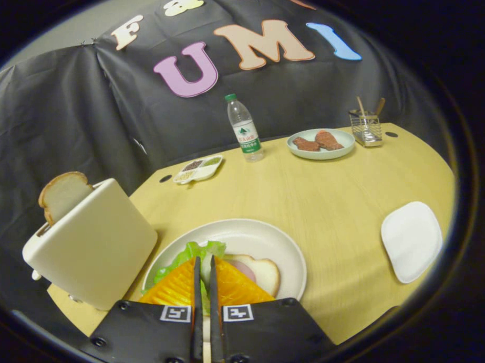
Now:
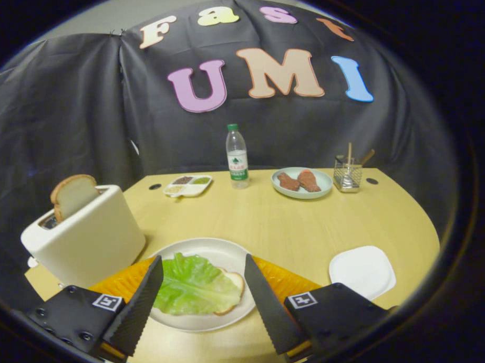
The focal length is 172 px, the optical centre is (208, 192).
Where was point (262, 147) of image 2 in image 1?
[268, 117]
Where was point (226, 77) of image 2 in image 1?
[212, 56]
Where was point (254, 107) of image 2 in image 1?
[248, 79]
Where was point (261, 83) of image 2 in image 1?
[249, 54]
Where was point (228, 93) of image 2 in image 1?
[218, 70]
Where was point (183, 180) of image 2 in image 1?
[193, 165]
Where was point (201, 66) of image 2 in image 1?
[183, 52]
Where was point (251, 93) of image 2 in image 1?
[242, 65]
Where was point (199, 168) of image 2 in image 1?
[209, 151]
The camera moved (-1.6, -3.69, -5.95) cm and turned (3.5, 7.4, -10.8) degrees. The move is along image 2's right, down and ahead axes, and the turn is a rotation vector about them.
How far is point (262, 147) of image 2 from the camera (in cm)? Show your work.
In image 1: (268, 117)
Lens distortion: too large to triangulate
Depth by eye: about 81.1 cm
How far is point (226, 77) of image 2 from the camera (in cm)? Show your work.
In image 1: (212, 56)
Lens distortion: too large to triangulate
Depth by eye: about 65.8 cm
